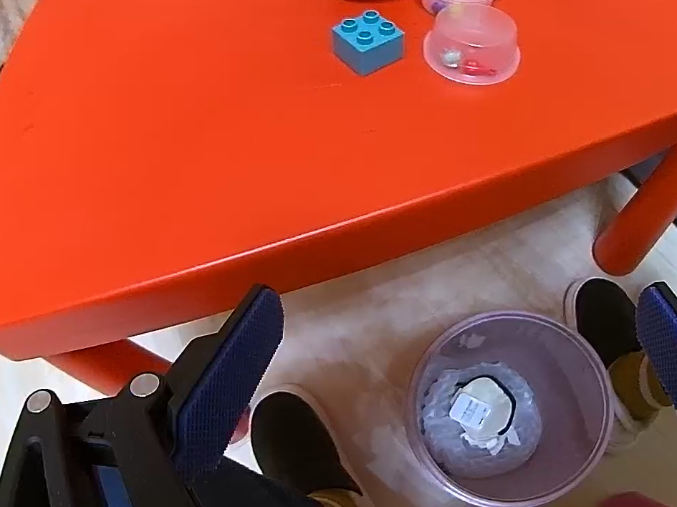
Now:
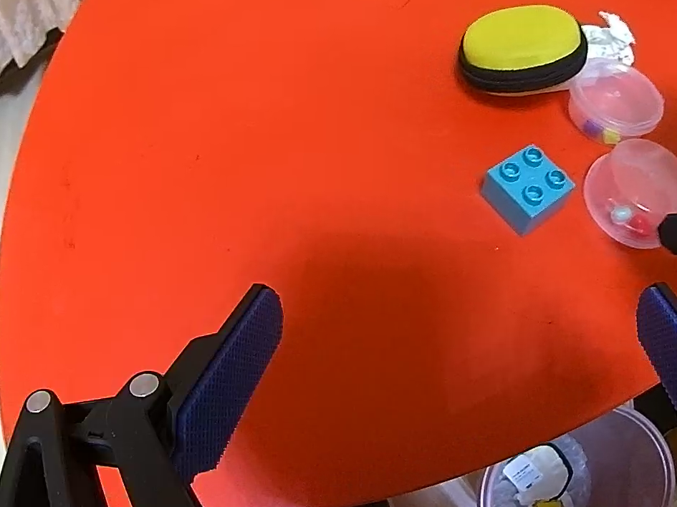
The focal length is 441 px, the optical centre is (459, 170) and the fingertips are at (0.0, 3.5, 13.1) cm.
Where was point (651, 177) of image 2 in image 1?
[478, 27]
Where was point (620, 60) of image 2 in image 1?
out of view
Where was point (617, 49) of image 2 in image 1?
out of view
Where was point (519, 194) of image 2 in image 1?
[353, 38]
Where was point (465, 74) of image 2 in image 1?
out of view
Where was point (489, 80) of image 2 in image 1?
out of view
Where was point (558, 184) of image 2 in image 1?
[388, 31]
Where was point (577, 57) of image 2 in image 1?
out of view
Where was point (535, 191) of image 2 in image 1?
[367, 35]
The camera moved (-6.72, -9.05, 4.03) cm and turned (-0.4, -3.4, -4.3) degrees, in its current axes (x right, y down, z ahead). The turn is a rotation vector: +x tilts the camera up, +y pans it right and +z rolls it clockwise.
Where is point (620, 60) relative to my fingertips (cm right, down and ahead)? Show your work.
In image 1: out of view, so can't triangulate
Depth ~ 27.4 cm
Right of the camera ~ 10.8 cm
Down from the camera ~ -7.3 cm
Offset = (right, down, depth) - fingertips = (10.8, -7.3, 27.4) - (0.0, 3.5, 13.1) = (10.8, -10.8, 14.3) cm
If I closed now, would that point be between the fingertips? no
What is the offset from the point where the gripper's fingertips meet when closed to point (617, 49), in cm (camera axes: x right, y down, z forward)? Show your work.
In image 1: out of view, so can't triangulate
Depth ~ 26.6 cm
Right of the camera ~ 10.2 cm
Down from the camera ~ -7.9 cm
Offset = (right, down, depth) - fingertips = (10.2, -7.9, 26.6) - (0.0, 3.5, 13.1) = (10.2, -11.4, 13.5) cm
If I closed now, would that point be between the fingertips? no
